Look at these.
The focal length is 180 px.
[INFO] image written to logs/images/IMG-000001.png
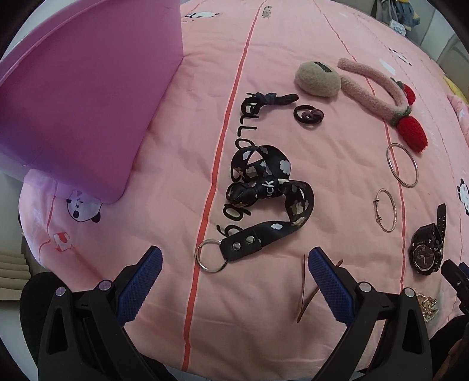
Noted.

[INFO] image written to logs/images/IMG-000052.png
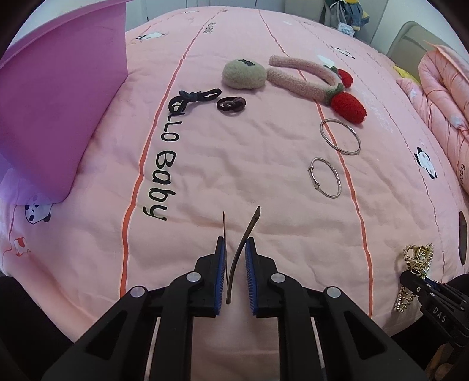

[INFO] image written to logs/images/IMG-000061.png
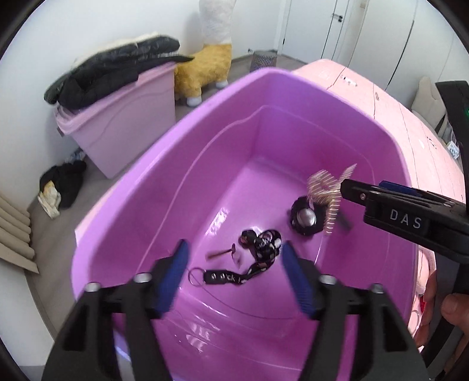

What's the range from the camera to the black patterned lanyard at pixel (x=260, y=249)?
~10.0 inches

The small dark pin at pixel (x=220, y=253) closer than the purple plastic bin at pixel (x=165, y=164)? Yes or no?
no

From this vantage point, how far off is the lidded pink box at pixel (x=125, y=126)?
~30.0 inches

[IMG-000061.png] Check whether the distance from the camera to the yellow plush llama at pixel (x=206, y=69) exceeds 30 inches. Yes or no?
yes

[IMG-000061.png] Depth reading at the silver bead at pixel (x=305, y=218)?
~11.3 inches

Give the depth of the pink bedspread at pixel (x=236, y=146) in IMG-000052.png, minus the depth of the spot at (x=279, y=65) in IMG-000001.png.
-1.8 inches

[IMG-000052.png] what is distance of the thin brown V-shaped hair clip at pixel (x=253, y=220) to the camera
~6.2 inches

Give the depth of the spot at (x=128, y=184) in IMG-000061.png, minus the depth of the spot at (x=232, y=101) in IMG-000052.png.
-4.7 inches

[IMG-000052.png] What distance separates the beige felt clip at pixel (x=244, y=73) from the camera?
~9.1 inches

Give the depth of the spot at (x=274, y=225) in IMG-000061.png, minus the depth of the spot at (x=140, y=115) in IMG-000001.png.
4.8 inches

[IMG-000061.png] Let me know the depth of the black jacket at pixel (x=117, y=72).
~22.3 inches

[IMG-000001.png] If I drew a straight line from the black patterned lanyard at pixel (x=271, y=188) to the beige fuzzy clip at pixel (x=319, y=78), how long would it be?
~6.9 inches

